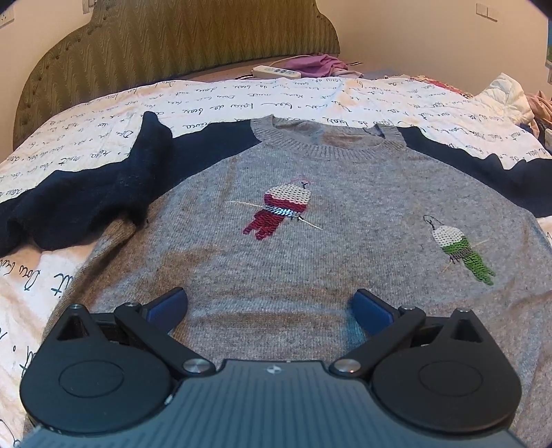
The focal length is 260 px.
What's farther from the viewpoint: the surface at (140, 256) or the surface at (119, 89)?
surface at (119, 89)
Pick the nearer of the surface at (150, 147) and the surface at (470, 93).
surface at (150, 147)
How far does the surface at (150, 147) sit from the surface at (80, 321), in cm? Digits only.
17.9
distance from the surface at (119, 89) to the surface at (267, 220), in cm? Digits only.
92.2
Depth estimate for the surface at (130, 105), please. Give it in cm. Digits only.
43.1
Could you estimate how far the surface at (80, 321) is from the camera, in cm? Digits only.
7.3
